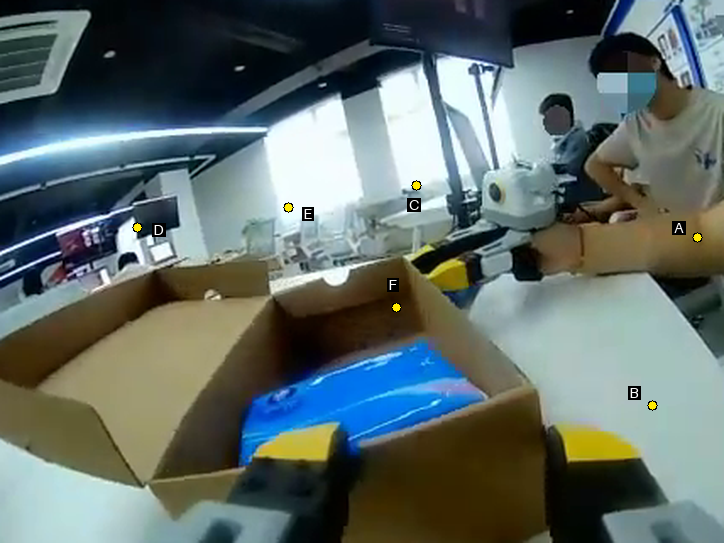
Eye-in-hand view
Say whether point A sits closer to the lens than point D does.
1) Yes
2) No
1)
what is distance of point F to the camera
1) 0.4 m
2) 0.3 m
1)
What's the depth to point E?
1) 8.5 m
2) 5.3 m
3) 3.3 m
2)
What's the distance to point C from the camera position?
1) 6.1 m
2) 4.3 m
2)
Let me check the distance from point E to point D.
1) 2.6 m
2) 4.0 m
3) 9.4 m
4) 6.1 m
1)
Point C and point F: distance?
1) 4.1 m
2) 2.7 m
1)
